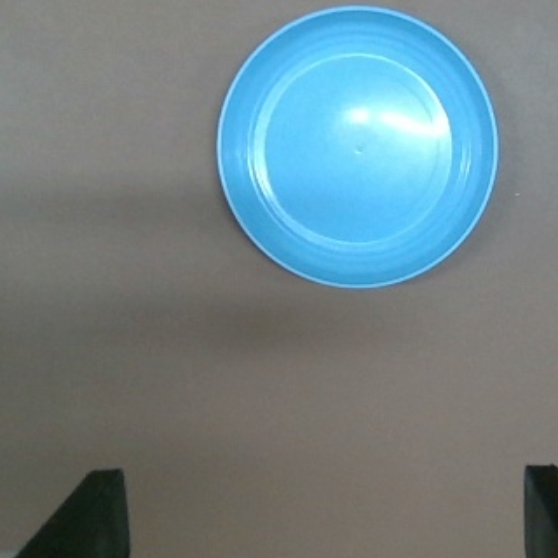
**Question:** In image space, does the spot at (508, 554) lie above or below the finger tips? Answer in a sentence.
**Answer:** In the photo, the spot at (508, 554) is below the finger tips.

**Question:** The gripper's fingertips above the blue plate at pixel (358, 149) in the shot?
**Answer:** Nope.

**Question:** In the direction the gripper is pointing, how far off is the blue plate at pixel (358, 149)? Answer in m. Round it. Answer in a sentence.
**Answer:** Looking down the gripper's axis, the fingertips are behind the blue plate at pixel (358, 149) by 0.34m.

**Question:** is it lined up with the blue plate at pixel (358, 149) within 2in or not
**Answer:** Nope.

